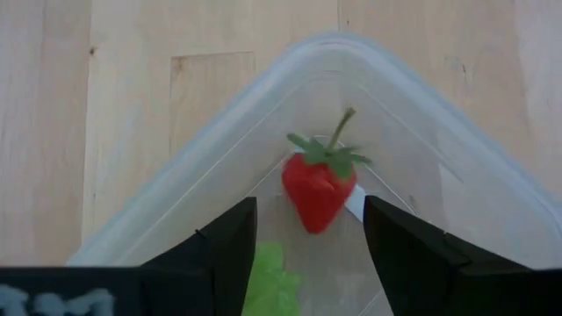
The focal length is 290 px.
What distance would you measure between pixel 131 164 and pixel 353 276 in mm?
128

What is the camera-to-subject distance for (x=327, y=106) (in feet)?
0.495

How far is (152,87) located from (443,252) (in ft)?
0.506

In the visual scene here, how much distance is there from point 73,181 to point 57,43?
0.265ft

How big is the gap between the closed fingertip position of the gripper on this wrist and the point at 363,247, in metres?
0.050

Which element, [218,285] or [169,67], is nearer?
[218,285]

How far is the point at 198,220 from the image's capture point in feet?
0.476

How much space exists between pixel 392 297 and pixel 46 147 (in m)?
0.182

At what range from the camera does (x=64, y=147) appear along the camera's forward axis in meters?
0.153

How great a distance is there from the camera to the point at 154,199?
14.7 cm

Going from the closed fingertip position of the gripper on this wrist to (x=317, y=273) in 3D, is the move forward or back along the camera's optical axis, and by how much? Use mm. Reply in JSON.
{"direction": "forward", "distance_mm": 30}

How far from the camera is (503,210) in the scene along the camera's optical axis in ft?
0.462

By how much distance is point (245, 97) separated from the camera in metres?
0.153

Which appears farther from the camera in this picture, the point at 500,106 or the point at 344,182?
the point at 500,106

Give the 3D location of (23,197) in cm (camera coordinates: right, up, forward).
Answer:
(-13.8, -2.0, 15.0)

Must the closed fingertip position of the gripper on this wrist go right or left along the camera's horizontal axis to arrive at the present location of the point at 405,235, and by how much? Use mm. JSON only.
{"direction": "right", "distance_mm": 22}

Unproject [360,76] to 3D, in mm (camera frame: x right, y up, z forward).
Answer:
(42, 45, 153)

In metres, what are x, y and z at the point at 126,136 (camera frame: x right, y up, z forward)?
(-0.084, 0.013, 0.152)

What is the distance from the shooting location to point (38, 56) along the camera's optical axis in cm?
16.0

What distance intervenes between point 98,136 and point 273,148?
0.095 m

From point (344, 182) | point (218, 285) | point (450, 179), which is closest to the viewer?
point (218, 285)

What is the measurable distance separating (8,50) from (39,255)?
117 millimetres

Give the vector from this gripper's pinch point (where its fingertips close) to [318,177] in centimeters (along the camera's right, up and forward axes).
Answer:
(0.5, 1.1, 1.3)

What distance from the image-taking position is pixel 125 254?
144 mm

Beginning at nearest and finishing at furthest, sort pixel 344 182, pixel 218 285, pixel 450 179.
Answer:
pixel 218 285 → pixel 344 182 → pixel 450 179

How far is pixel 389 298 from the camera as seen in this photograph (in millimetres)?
85
